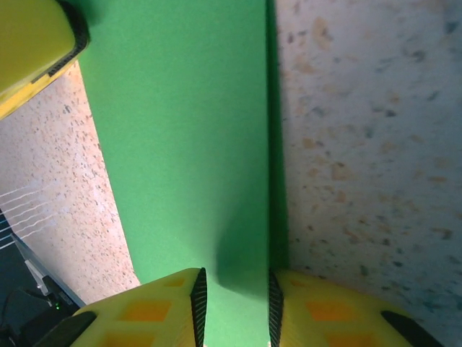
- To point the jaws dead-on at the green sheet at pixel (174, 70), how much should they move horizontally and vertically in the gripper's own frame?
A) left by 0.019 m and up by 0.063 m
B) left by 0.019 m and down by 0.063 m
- A
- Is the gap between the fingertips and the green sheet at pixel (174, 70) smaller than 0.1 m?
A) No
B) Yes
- B
